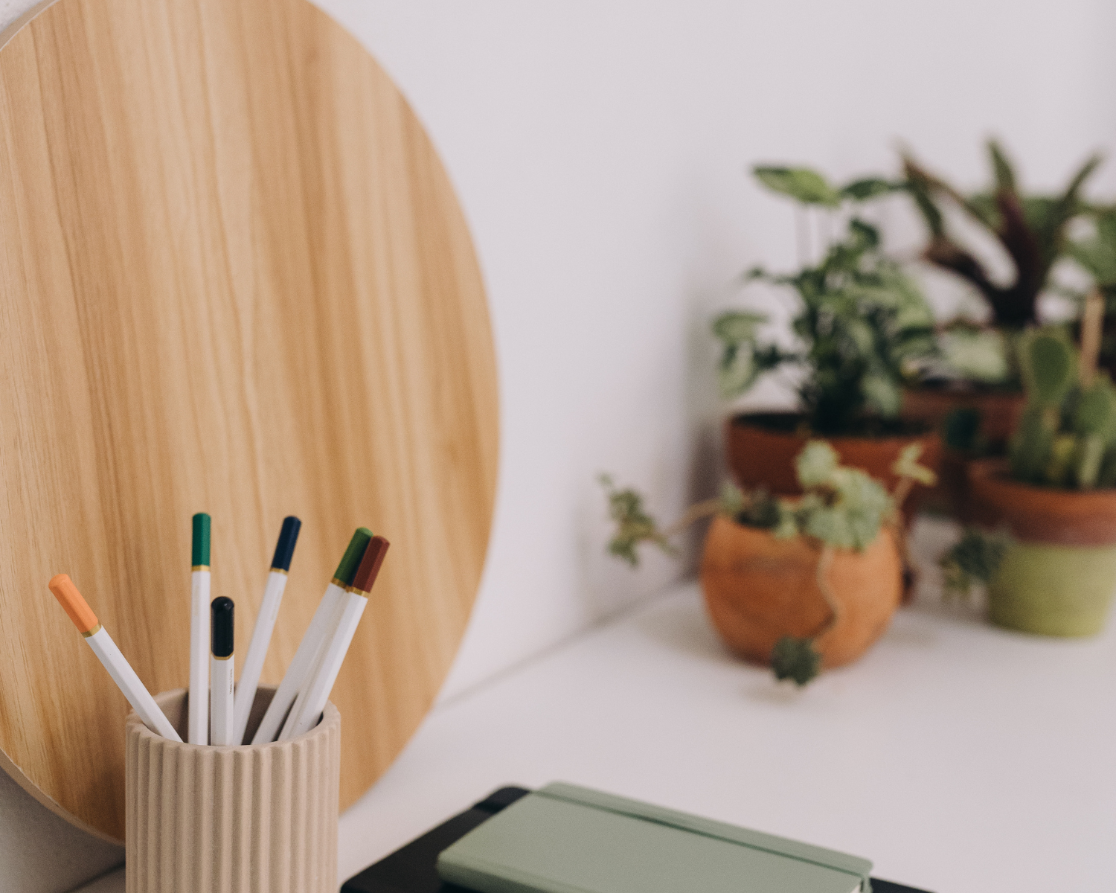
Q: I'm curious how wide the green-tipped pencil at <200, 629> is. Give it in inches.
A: 0.3 in.
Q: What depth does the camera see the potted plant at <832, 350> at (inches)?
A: 45.0 in.
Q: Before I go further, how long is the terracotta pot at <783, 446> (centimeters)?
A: 14.3 cm.
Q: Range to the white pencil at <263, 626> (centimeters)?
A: 63.6 cm.
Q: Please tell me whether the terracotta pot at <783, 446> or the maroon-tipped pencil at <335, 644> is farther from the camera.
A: The terracotta pot.
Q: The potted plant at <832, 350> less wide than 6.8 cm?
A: No.
